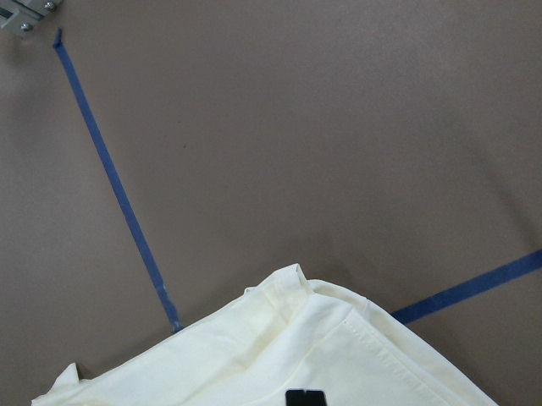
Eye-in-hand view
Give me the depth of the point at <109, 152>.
about 34.5 cm
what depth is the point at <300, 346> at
about 25.6 cm
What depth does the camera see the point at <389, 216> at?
about 26.3 cm
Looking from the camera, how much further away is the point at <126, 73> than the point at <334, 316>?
about 9.3 cm
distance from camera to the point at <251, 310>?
about 27.7 cm
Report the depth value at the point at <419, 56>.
about 26.0 cm
